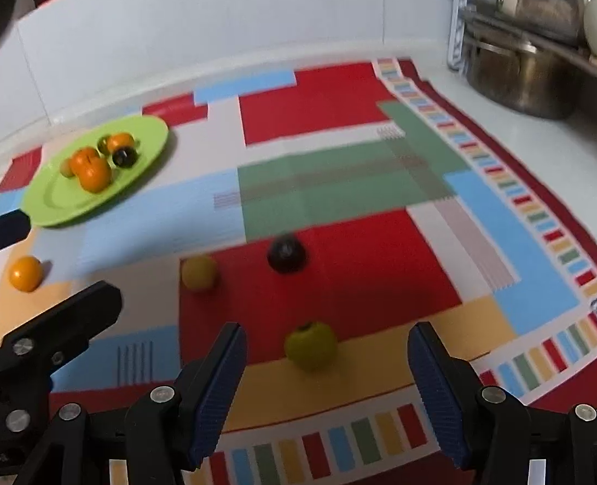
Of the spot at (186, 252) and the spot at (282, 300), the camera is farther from the spot at (186, 252).
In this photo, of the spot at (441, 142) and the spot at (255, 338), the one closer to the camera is the spot at (255, 338).
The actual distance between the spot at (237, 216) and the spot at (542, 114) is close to 43.8cm.
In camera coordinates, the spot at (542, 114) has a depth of 36.5cm.
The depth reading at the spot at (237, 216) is 28.2cm.
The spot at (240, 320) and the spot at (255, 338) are 1.6cm apart.
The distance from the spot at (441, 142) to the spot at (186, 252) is 28.3cm.
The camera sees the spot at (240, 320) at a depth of 21.2cm.
